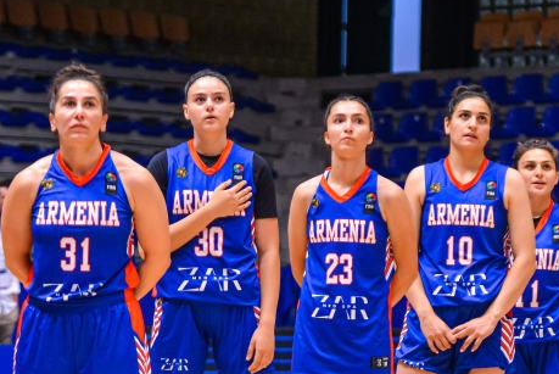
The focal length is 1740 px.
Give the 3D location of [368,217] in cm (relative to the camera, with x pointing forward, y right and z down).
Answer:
(717, 37, 13)

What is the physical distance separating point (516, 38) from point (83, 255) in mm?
17835

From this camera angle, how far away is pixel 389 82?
24166mm

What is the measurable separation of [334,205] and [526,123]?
15.1 metres

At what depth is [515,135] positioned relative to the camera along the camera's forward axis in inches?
872

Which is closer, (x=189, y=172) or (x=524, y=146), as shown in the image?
(x=189, y=172)

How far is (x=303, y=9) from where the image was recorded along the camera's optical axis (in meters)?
27.2

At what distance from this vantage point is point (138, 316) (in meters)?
6.44

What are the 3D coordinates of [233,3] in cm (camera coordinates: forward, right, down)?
(2657, -70, -279)

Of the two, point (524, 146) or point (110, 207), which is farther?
point (524, 146)

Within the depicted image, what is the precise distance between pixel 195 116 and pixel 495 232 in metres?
1.41

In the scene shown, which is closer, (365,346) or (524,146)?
(365,346)

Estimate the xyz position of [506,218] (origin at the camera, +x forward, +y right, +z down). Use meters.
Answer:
(7.43, 0.97, 0.14)

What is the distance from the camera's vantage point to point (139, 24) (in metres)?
25.0

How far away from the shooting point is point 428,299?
739cm

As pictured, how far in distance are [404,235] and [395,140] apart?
53.0 feet

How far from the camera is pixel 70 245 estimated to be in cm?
633

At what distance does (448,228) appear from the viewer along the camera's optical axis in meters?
7.43

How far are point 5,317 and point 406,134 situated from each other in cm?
912

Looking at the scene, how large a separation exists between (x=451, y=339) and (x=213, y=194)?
119cm

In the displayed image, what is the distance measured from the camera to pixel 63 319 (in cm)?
637
